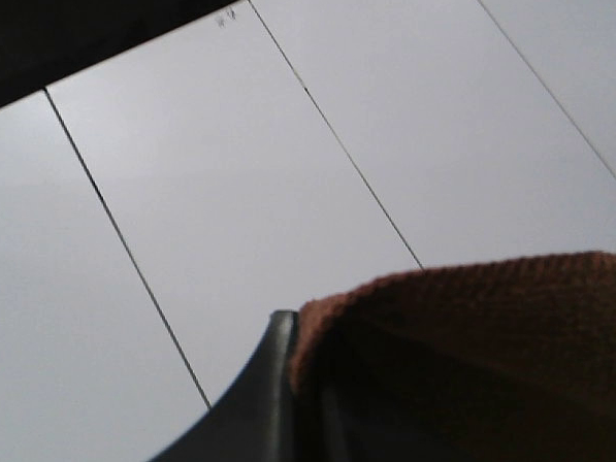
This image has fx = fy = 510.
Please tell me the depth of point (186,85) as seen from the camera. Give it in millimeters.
About 763 mm.
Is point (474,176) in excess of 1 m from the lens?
No.
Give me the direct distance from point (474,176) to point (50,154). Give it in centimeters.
About 61.7 cm.
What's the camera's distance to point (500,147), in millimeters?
About 792 mm.
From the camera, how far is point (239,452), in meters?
About 0.066 m.
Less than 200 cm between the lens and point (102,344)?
Yes.
